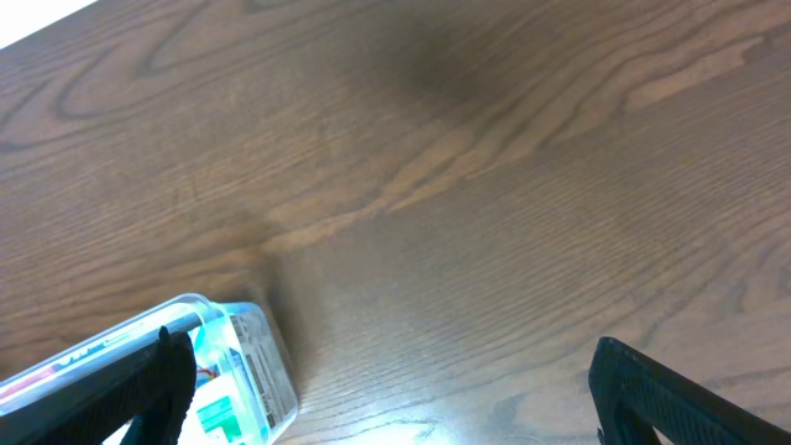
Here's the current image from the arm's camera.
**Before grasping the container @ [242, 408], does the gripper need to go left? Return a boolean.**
true

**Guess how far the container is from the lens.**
292 mm

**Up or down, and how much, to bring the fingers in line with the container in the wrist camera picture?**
down: 175 mm

